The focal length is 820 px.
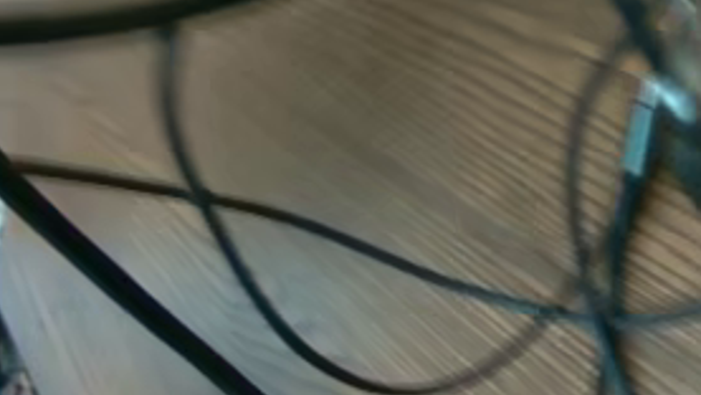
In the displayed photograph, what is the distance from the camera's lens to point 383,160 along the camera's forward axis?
36.6 cm

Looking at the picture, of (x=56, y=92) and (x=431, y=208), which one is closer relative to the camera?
(x=431, y=208)

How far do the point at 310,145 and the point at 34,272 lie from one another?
1.482 ft

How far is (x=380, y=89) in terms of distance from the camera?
37.3cm

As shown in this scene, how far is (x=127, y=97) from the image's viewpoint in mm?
620

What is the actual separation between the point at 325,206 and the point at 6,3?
0.559m

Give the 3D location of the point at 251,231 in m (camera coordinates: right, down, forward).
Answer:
(-0.052, 0.020, 0.456)

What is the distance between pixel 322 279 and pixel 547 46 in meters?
0.160

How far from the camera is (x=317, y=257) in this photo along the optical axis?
0.400m

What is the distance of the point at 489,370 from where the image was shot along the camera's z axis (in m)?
0.299

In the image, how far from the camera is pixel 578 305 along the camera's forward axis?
26.9 centimetres

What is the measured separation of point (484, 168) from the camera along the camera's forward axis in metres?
0.313

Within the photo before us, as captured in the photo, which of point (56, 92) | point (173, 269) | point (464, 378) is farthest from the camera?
point (56, 92)

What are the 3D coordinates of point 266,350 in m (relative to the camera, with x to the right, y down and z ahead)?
(-0.042, 0.080, 0.429)

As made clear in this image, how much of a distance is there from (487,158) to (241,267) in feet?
0.631

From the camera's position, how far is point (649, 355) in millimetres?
243

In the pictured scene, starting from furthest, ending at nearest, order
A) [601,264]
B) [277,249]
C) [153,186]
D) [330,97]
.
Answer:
[153,186] → [277,249] → [330,97] → [601,264]

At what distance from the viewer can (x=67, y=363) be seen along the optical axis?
26.82 inches

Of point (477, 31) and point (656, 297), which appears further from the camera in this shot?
point (477, 31)

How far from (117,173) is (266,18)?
0.717ft

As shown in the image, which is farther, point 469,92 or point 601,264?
point 469,92

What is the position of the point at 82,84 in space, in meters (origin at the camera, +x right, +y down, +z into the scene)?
(-0.214, -0.089, 0.707)

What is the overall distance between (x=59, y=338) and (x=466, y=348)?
0.490m
